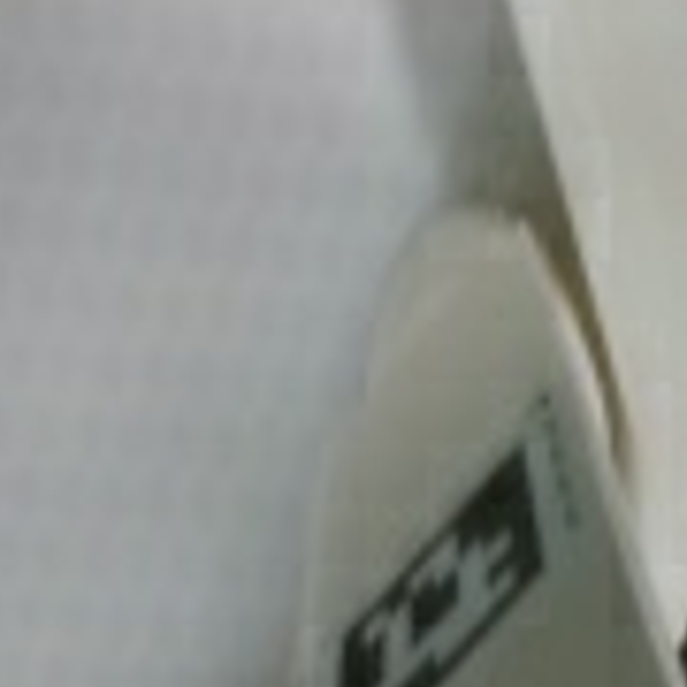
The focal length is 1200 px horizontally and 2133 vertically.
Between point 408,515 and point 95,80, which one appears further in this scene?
point 95,80

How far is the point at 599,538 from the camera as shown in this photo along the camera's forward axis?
90 millimetres

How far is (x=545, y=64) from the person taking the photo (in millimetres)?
152

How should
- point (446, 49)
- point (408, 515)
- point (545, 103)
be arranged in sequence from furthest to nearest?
point (446, 49) > point (545, 103) > point (408, 515)

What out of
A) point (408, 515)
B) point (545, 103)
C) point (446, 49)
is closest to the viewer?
point (408, 515)

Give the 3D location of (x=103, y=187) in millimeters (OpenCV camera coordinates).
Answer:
(-34, -13, 182)

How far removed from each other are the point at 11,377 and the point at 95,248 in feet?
0.056

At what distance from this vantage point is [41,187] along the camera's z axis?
0.183m

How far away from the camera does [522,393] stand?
0.120 meters

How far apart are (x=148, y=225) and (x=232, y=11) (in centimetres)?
2.2

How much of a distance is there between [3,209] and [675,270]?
0.096 metres

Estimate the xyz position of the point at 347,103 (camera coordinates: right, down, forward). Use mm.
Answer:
(1, -20, 179)

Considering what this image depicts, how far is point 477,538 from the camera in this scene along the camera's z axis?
0.106 meters

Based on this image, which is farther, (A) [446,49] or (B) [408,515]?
(A) [446,49]

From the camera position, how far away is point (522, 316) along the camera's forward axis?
0.134m

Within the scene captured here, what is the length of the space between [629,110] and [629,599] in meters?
0.078

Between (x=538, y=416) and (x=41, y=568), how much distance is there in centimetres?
10.2

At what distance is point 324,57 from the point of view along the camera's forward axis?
178 mm

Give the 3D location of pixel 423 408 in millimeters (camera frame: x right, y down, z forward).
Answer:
(9, 4, 138)

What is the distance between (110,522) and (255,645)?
0.079 feet

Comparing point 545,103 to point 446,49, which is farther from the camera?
point 446,49

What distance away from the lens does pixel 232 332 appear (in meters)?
0.185

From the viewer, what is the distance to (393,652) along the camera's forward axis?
0.104 m
